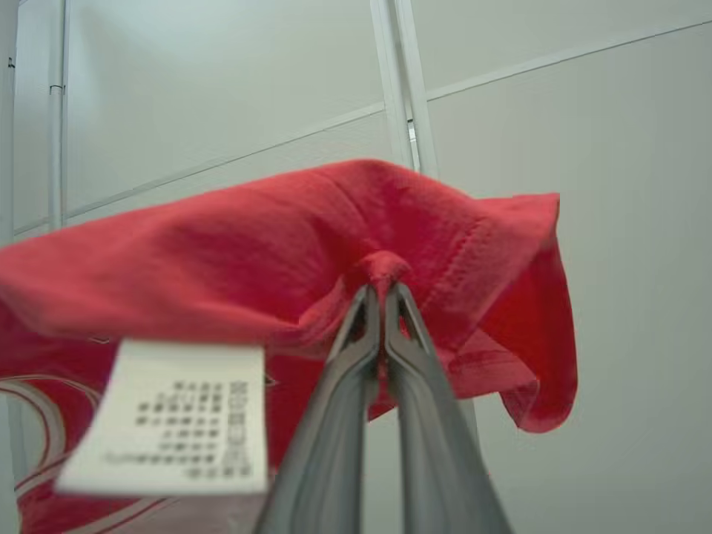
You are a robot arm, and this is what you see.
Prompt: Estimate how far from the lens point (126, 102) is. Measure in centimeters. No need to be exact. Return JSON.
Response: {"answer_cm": 88}

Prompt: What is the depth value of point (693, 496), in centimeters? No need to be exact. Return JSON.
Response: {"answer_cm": 47}

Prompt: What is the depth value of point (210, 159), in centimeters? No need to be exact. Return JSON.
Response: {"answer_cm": 78}

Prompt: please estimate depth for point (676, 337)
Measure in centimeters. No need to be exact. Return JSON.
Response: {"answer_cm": 50}

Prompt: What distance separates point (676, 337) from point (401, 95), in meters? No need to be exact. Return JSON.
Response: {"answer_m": 0.59}

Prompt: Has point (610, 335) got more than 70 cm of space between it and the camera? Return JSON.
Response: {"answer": false}

